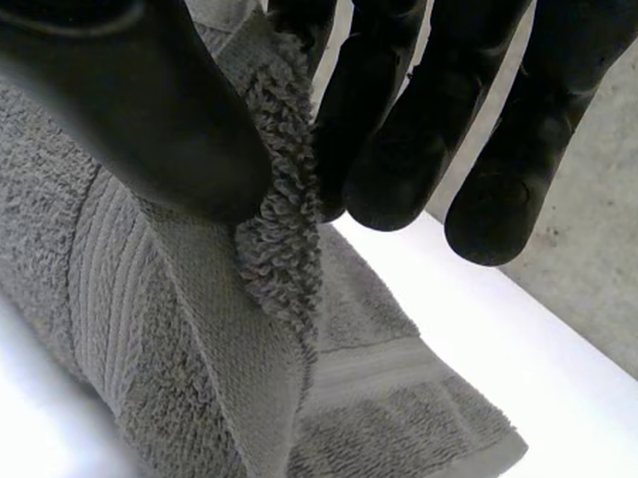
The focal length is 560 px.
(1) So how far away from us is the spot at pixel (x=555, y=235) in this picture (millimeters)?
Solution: 667 millimeters
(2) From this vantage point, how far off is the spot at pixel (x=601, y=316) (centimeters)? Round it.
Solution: 64 centimeters
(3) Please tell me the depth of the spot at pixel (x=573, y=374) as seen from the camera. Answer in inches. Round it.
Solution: 21 inches
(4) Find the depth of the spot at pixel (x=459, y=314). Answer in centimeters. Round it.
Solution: 51 centimeters
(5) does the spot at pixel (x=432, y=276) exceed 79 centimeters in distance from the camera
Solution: No
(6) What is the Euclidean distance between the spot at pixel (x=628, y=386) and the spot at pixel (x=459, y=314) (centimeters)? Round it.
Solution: 23 centimeters
